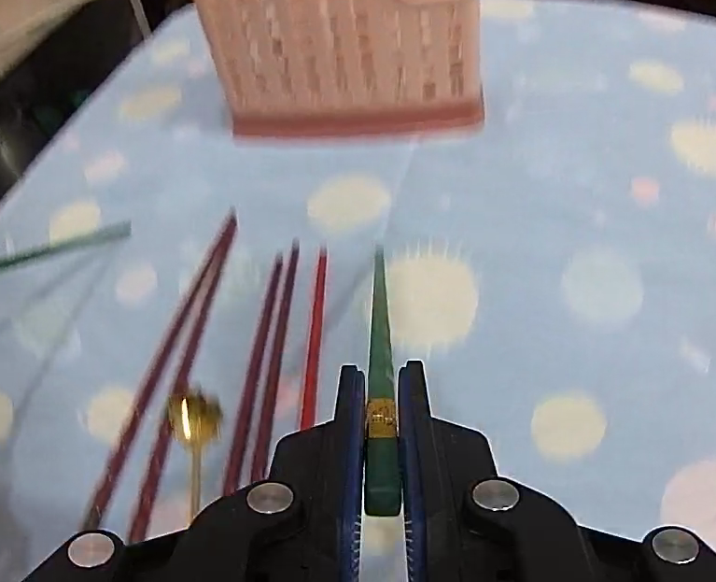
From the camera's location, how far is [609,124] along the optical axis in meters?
0.371

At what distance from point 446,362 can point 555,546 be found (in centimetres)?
22.3

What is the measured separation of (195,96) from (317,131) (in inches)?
5.58

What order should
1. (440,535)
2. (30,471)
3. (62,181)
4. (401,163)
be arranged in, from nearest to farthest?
(440,535) < (30,471) < (401,163) < (62,181)

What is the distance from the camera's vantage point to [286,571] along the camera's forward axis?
6.8cm

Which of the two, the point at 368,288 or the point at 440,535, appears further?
the point at 368,288

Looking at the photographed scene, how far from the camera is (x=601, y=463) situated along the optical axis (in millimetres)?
240

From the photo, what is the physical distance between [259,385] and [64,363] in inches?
5.09

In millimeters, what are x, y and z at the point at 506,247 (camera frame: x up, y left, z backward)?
(24, -84, -320)

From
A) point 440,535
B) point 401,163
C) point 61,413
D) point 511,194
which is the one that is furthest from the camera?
point 401,163

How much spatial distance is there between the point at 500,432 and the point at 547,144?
0.206 m

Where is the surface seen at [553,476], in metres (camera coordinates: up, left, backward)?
(-0.085, -0.086, -0.241)

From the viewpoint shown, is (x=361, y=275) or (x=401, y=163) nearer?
(x=361, y=275)

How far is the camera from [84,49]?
740 mm

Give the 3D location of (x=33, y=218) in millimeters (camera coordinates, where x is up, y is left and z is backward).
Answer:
(52, 257, -403)

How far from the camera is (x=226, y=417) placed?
28.6 centimetres

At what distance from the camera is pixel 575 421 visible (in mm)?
255

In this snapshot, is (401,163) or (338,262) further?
(401,163)

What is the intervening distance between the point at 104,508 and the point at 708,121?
1.536 ft

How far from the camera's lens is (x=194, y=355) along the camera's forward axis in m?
0.310

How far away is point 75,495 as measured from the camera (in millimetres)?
267

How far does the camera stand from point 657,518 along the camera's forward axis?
0.718ft

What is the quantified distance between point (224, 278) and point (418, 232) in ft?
0.389
